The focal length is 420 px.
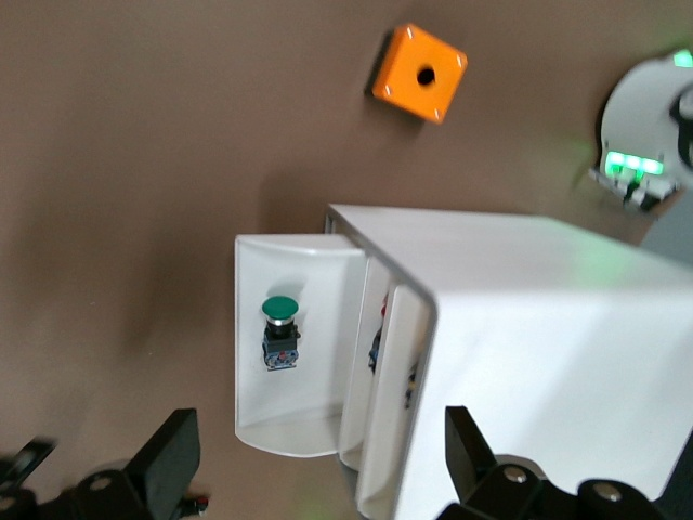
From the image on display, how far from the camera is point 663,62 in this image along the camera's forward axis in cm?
58.9

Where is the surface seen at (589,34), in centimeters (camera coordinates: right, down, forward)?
(32.0, -30.3, 55.2)

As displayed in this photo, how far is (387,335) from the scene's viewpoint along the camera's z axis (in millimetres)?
340

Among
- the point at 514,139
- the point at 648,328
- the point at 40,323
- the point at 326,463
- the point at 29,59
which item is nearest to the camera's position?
the point at 648,328

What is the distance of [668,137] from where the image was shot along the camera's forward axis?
0.523 m

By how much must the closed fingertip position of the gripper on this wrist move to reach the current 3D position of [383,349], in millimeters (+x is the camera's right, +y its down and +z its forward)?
(39, 12, 181)

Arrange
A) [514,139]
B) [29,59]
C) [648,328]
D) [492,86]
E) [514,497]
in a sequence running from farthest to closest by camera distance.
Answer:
1. [514,139]
2. [492,86]
3. [29,59]
4. [648,328]
5. [514,497]

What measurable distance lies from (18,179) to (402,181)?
42.4 centimetres

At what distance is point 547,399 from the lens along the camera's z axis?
1.144 feet

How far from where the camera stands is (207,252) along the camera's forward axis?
50.7 centimetres

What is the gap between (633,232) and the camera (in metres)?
0.730

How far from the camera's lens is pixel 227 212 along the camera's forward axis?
1.631 feet

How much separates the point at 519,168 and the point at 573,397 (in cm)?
35.2

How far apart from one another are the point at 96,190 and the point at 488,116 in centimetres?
48.2

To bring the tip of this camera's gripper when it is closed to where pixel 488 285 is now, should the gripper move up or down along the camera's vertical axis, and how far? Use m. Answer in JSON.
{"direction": "up", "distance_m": 0.042}

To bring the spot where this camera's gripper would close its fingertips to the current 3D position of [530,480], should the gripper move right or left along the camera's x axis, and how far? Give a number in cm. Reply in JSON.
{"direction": "right", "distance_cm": 5.5}

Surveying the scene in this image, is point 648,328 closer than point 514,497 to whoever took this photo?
No

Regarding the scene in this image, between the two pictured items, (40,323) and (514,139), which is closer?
(40,323)

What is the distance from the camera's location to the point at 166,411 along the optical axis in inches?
22.67

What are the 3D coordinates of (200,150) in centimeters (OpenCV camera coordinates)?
(-16.3, -12.3, 46.0)

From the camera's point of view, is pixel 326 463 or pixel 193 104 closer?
pixel 193 104

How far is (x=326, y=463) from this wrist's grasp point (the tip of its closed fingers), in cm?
62.5

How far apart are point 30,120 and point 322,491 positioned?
2.292 ft

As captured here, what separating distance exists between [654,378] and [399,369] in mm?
246

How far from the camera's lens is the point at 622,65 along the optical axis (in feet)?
1.919

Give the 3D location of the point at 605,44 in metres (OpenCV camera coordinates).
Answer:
(0.349, -0.295, 0.565)

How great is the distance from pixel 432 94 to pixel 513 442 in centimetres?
35.4
